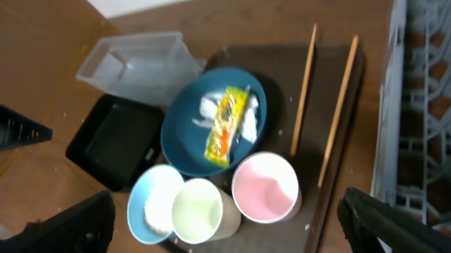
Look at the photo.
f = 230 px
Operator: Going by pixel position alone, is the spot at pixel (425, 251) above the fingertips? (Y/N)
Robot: N.
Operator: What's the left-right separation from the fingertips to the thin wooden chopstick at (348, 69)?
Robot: Right 186 mm.
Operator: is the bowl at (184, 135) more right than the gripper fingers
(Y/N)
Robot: N.
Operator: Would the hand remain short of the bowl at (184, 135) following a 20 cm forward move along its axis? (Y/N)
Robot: Y.
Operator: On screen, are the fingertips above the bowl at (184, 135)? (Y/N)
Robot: N.
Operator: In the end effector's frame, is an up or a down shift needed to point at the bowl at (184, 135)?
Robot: Down.
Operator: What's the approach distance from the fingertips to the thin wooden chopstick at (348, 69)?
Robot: 274 mm.
